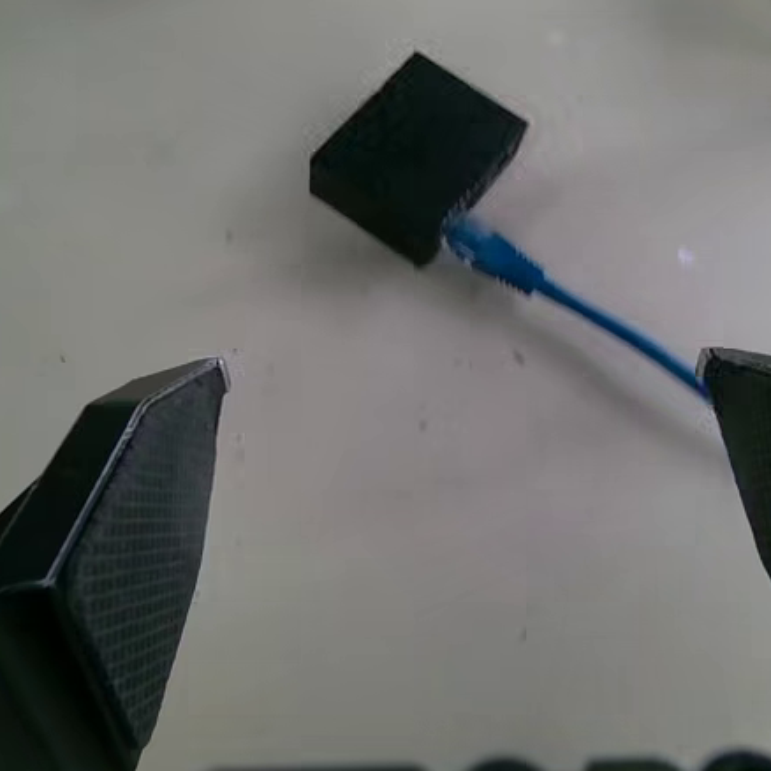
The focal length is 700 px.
7.8 centimetres of clearance, enough for the small black box at column 426, row 145? Write 1 for yes and 0 for no.
=> 1
Depth of the small black box at column 426, row 145 from the viewer? No need to be exact. Say it as you would aloud.
=> twenty centimetres
